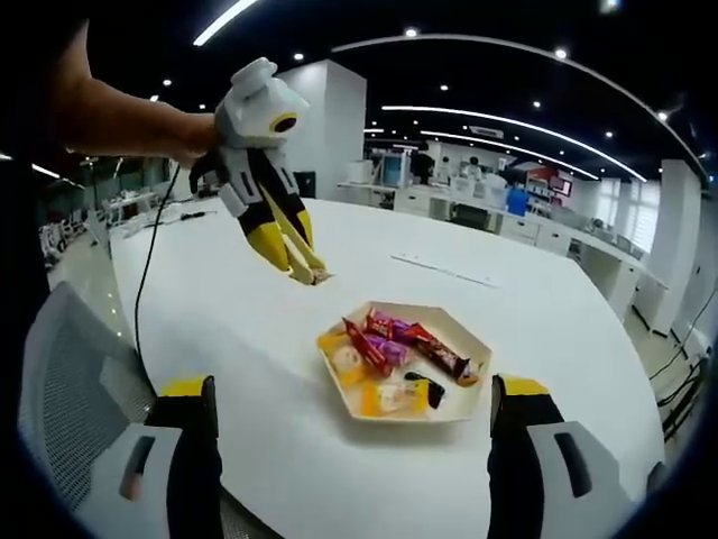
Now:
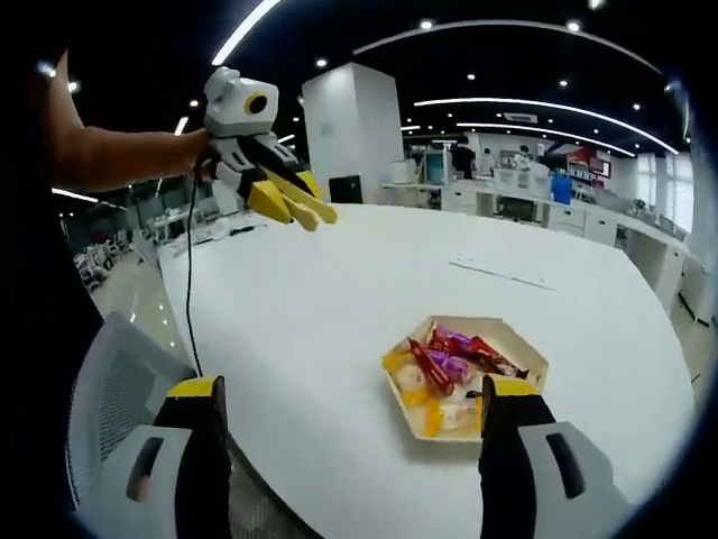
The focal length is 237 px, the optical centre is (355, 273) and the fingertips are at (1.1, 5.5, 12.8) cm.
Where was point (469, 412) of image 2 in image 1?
[408, 394]
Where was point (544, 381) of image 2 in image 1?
[487, 368]
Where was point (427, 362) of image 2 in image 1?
[364, 343]
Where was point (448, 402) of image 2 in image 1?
[386, 383]
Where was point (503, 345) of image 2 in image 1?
[443, 333]
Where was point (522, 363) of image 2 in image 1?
[462, 351]
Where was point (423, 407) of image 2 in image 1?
[359, 386]
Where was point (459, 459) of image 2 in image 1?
[401, 440]
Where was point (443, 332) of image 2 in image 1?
[382, 318]
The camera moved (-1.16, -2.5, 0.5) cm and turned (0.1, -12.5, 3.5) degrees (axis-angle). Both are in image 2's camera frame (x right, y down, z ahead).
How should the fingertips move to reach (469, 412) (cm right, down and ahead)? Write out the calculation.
Match in image 1: (408, 394)
Lens distortion: too large to triangulate
Depth by eye ≈ 19.0 cm
Right of the camera ≈ 11.7 cm
Down from the camera ≈ 14.2 cm
From the fingertips = (right, down, depth) - fingertips = (11.7, 14.2, 19.0) - (1.1, 5.5, 12.8) = (10.6, 8.7, 6.2) cm
Is that point where the fingertips would close? no
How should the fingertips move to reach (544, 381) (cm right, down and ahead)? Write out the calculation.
Match in image 1: (487, 368)
Lens distortion: too large to triangulate
Depth by eye ≈ 18.8 cm
Right of the camera ≈ 22.2 cm
Down from the camera ≈ 12.7 cm
From the fingertips = (right, down, depth) - fingertips = (22.2, 12.7, 18.8) - (1.1, 5.5, 12.8) = (21.1, 7.2, 6.0) cm
Is that point where the fingertips would close? no
